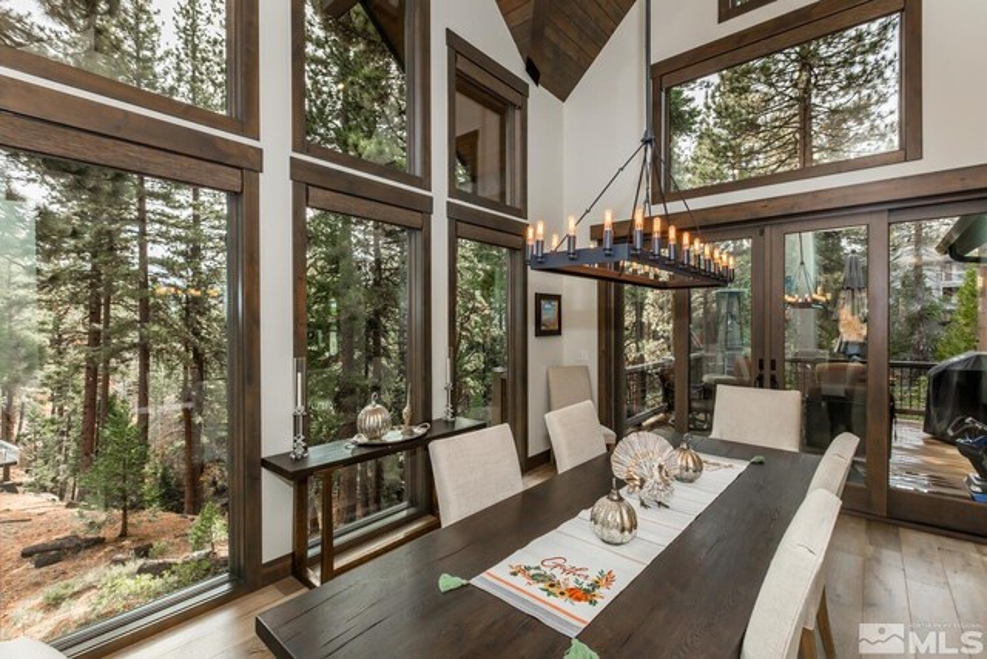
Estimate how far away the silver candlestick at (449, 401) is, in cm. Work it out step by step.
Opposite edges: (450, 382), (450, 421)
Actual size ≈ 31.2 cm
Size in pixels = 421 − 382 = 39 px
Focal length ≈ 460 px
Depth = focal length × actual size ÷ size in pixels = 460 × 31.2 ÷ 39 = 368.0 cm
